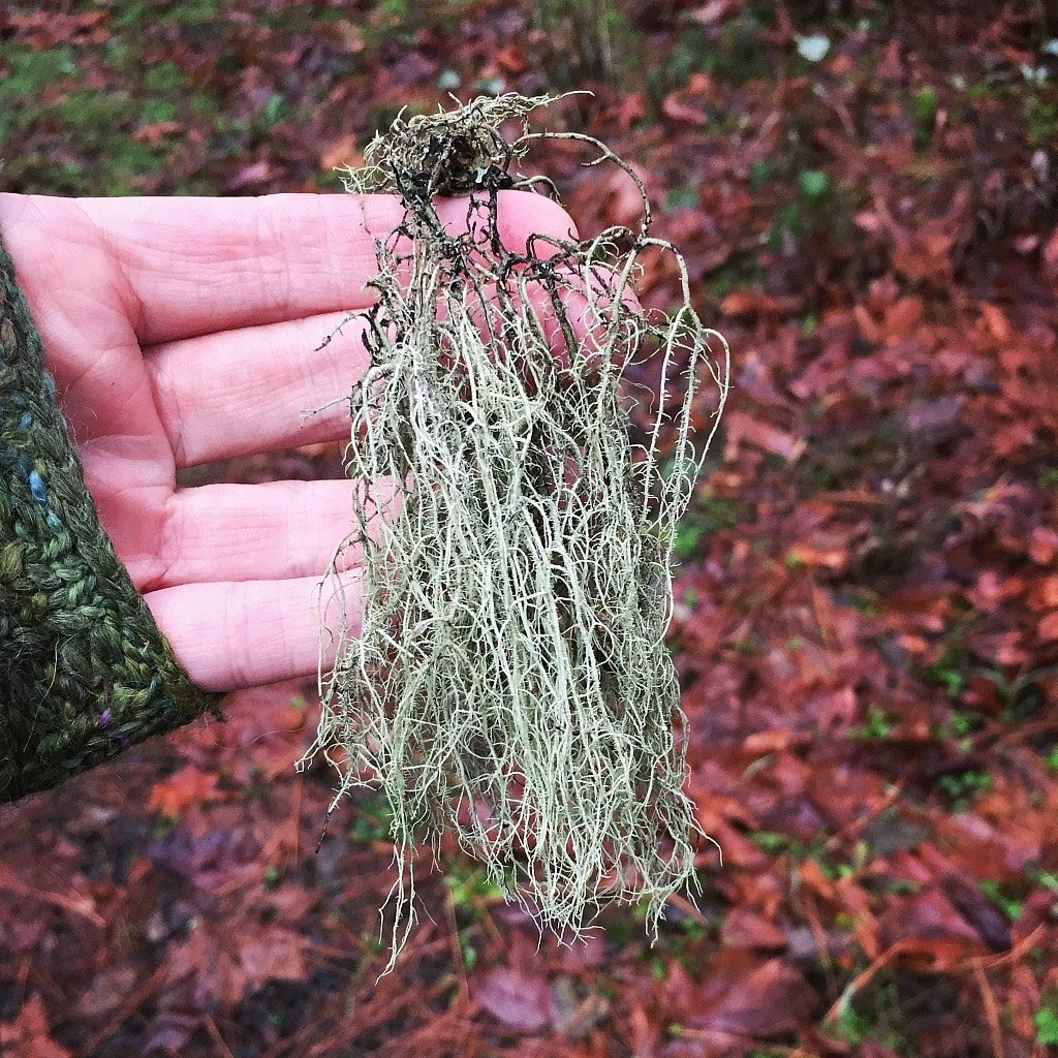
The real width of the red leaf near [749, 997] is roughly 4 centimeters.
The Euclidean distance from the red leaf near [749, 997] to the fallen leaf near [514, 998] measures 12 centimeters.
